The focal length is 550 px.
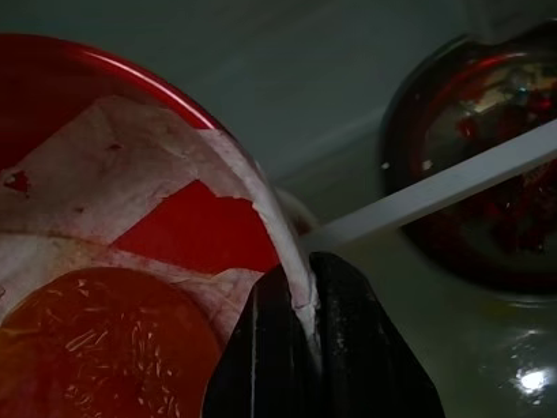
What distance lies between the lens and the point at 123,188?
13.8 cm

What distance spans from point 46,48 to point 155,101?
0.024 metres

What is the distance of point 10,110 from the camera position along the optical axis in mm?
124

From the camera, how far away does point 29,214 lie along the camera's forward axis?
0.472ft

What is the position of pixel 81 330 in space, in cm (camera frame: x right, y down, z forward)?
(-4.8, 2.9, 13.0)

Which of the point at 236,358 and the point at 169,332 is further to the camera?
the point at 169,332

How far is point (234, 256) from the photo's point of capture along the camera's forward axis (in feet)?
0.435

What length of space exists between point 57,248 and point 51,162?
0.085 feet

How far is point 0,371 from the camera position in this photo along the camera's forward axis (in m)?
0.128

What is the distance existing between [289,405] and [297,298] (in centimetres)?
1.8

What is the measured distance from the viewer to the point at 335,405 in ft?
0.234

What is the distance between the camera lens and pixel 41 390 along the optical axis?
0.421ft

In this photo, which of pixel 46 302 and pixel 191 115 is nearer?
pixel 191 115

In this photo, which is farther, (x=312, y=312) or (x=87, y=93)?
(x=87, y=93)

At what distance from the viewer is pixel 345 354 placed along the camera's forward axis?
0.249 feet

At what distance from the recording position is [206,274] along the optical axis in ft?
0.451

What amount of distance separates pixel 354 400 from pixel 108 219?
3.72 inches

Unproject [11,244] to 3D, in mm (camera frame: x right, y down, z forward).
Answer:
(-73, 10, 146)

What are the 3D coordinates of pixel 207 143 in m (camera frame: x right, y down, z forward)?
(-0.014, -0.013, 0.103)

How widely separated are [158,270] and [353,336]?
3.05 inches

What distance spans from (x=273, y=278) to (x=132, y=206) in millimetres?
60
